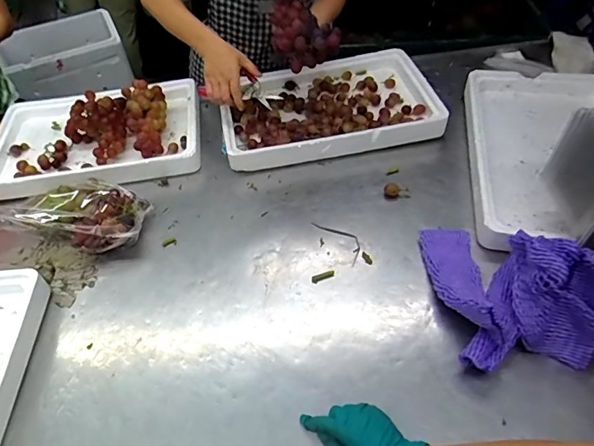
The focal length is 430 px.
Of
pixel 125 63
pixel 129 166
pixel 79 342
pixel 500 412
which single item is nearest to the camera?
pixel 500 412

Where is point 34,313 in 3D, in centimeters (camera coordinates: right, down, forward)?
(-44.6, 15.3, 70.7)

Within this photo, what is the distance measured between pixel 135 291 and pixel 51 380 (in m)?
0.19

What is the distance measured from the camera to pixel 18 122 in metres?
1.08

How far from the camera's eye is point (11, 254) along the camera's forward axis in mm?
833

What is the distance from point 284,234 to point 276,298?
0.472 ft

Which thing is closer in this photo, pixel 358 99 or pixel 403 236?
pixel 403 236

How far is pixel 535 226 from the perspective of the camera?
2.587ft

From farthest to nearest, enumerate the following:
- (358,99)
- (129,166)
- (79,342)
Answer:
(358,99) → (129,166) → (79,342)

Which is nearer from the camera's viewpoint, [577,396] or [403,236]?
[577,396]

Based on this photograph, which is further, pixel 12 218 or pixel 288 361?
pixel 12 218

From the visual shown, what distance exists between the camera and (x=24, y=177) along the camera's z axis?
3.027 feet

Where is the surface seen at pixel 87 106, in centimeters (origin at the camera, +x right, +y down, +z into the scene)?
(-49.9, -27.6, 99.6)

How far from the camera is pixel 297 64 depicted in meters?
0.92

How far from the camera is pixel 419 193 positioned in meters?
0.88

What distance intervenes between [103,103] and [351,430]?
2.972 ft

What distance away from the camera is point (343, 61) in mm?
1141

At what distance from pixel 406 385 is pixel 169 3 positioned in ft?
2.99

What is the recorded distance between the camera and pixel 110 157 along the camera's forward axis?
0.98 metres

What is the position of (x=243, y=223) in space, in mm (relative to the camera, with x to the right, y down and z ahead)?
(-107, 1, 850)

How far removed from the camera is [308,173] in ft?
3.11

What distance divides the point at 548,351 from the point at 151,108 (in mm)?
924

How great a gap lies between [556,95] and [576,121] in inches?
15.77
